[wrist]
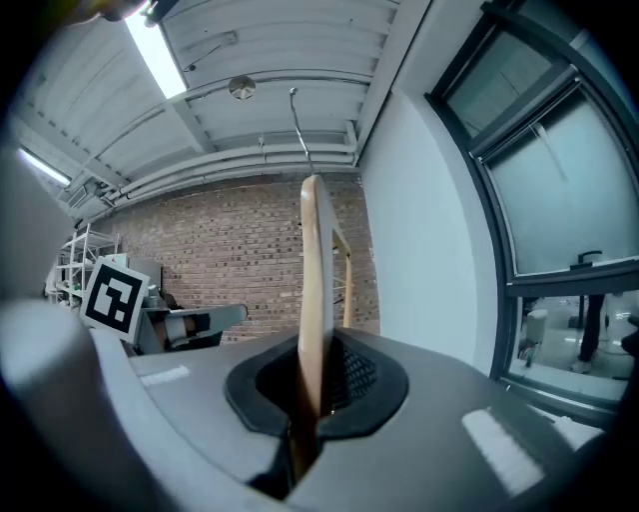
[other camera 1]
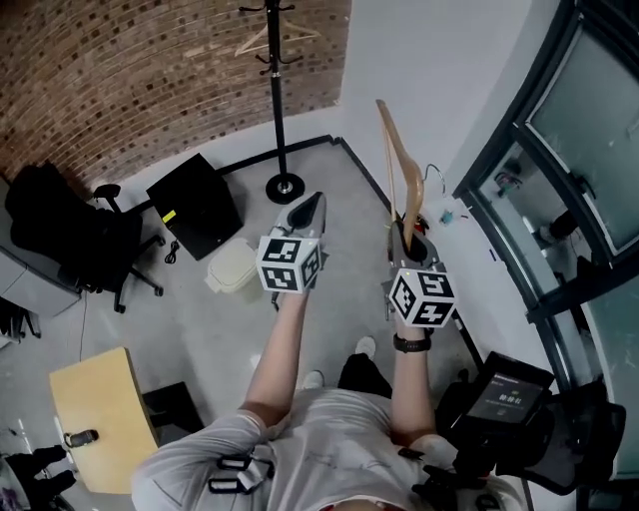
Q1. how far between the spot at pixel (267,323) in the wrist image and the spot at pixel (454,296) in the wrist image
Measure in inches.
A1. 62.3

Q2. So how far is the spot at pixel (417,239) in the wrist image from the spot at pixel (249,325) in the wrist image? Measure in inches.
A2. 68.2

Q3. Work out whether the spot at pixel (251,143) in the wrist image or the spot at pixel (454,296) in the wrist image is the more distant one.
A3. spot at pixel (251,143) in the wrist image

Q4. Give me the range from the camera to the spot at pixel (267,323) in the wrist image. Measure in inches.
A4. 56.7

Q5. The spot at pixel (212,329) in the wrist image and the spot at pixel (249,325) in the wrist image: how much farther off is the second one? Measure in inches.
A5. 50.3

